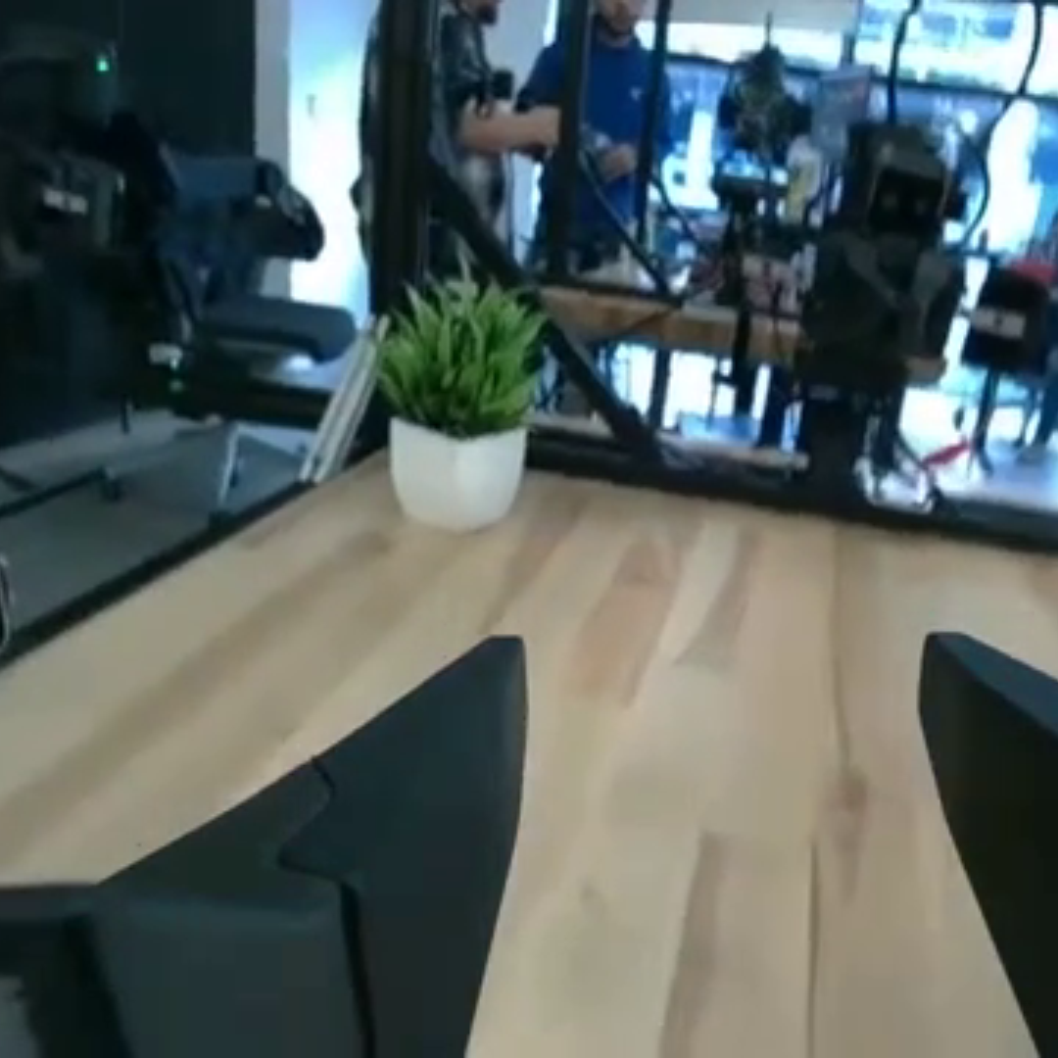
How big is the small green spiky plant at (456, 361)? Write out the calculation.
Actual span ≈ 10.0 cm
Edge pixels: (447, 433), (468, 279)
Span in pixels = √((468 − 447)² + (433 − 279)²) = 155 px
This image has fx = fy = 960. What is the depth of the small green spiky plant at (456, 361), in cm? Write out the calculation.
Depth = focal length × actual span ÷ span in pixels = 960 × 10.0 ÷ 155 = 61.9 cm
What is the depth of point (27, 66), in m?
0.644
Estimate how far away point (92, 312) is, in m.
0.786
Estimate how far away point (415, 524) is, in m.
0.646
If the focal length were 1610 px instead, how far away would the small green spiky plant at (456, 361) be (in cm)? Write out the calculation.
Depth = focal length × actual span ÷ span in pixels = 1610 × 10.0 ÷ 155 = 103.9 cm
